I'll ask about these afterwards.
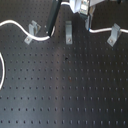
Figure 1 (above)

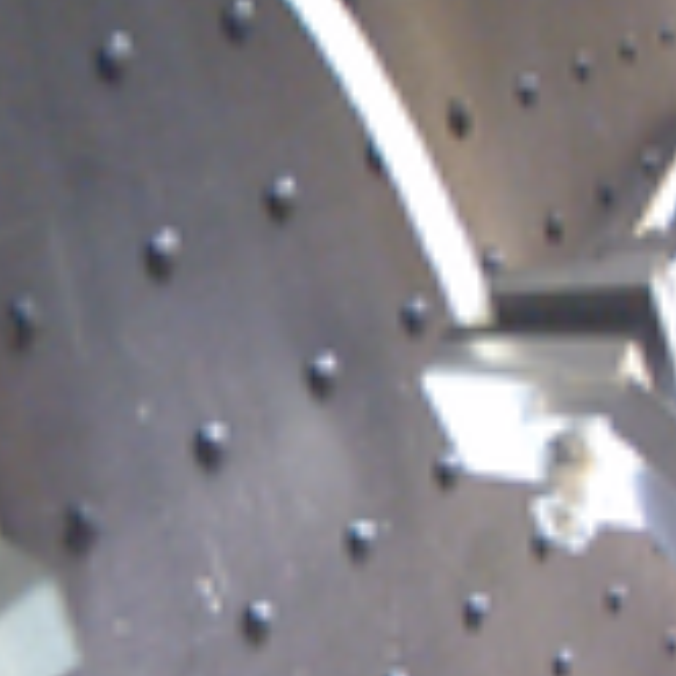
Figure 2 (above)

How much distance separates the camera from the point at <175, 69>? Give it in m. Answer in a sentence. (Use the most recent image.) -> Looking through the camera, the point at <175, 69> is about 0.135 m away.
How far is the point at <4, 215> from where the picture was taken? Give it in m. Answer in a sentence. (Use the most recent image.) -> The point at <4, 215> lies at roughly 0.117 m from the camera.
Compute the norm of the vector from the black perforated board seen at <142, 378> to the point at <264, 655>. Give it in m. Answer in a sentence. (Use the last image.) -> Measured in 3D, the distance from the black perforated board seen at <142, 378> to the point at <264, 655> is 0.042 m.
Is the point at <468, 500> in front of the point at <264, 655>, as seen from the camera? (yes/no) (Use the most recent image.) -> no
